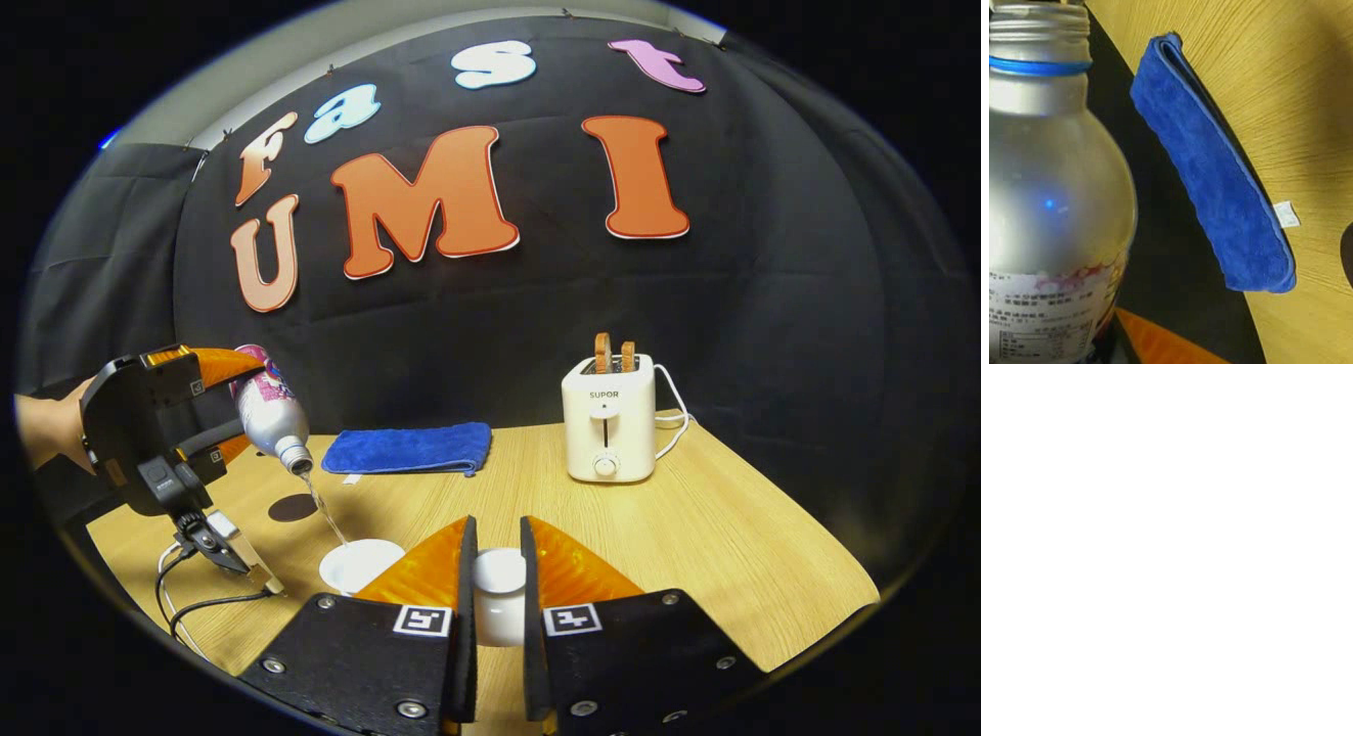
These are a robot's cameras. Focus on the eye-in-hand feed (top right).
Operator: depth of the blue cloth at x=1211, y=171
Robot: 39.1 centimeters.
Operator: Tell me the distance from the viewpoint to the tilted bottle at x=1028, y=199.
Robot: About 7.3 centimeters.
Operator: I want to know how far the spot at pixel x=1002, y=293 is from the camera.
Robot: The depth is 7.5 centimeters.
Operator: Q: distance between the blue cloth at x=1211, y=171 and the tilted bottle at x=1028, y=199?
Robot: Approximately 32.7 centimeters.
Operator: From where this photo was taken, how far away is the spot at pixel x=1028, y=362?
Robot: Around 9.0 centimeters.
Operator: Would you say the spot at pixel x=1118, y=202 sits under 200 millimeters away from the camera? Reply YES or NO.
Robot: YES
